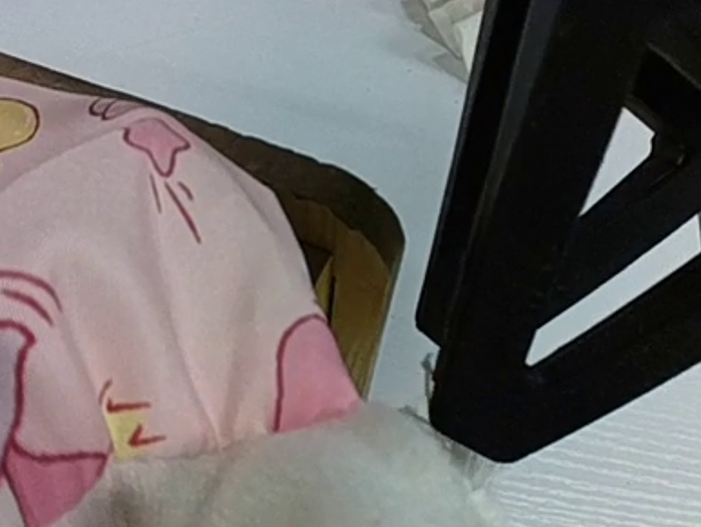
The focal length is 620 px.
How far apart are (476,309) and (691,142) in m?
0.065

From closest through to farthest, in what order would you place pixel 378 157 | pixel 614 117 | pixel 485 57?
1. pixel 614 117
2. pixel 485 57
3. pixel 378 157

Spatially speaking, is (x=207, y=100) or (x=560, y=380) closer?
(x=560, y=380)

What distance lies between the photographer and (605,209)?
0.113m

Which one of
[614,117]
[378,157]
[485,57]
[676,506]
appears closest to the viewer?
[614,117]

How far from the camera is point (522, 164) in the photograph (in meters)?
0.064

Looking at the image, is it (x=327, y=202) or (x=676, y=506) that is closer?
(x=327, y=202)

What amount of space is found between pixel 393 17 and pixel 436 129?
0.103 metres

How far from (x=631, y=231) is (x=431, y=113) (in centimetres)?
19.2

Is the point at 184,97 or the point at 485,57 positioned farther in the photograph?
the point at 184,97

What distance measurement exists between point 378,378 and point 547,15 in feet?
0.523

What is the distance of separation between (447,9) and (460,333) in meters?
0.296

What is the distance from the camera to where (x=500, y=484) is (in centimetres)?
18.4

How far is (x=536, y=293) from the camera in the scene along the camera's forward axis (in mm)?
71

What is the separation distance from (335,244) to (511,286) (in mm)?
39

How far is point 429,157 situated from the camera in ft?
0.891

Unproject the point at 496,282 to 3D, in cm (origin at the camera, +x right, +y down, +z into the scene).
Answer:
(1.7, 0.2, 7.1)

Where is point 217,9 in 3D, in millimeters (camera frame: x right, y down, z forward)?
(-80, -144, 332)

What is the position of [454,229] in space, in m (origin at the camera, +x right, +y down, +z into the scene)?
(0.017, -0.005, 0.100)

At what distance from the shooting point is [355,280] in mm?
105

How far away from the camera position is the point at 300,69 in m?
0.304

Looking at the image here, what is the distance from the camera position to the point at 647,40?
5.3cm

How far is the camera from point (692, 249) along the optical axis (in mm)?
254
